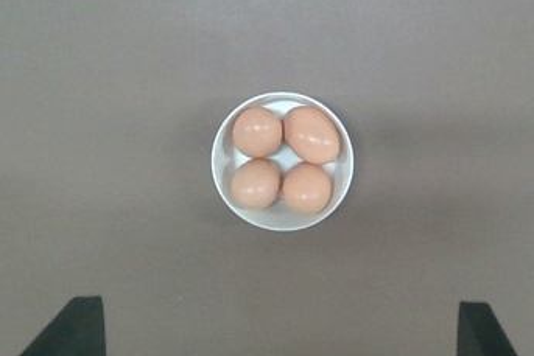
Report the distance the brown egg at (x=310, y=132) lies ahead of the fingertips along the gripper's heading. 13.5 inches more.
how much do we shift the wrist sideways to center the fingers on the bowl at (x=276, y=218) Close to 1.1 inches left.
Please estimate how far the bowl at (x=276, y=218) lies ahead of the gripper tips along its pointing axis. It's 13.6 inches.
